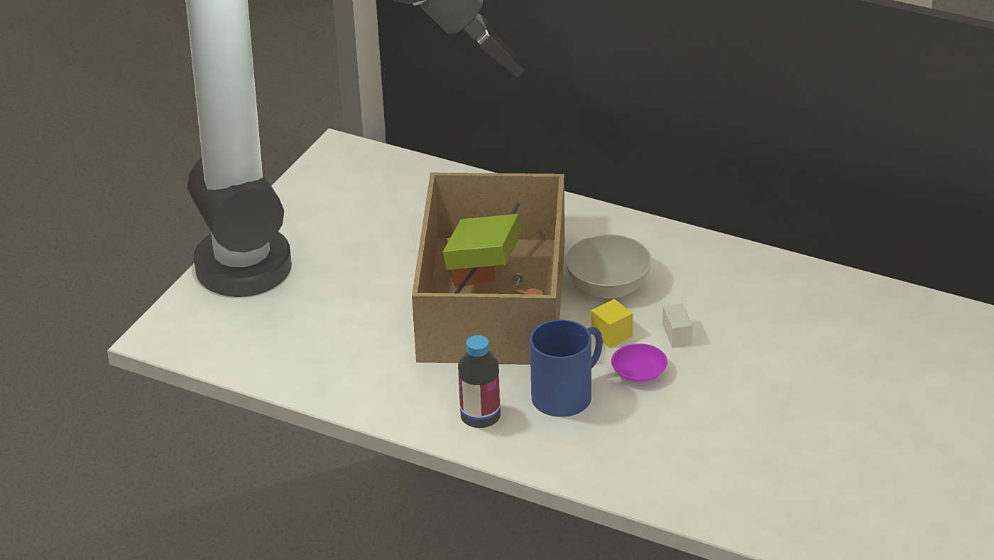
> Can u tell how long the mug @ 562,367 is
0.13m
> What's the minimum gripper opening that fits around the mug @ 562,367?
0.08m
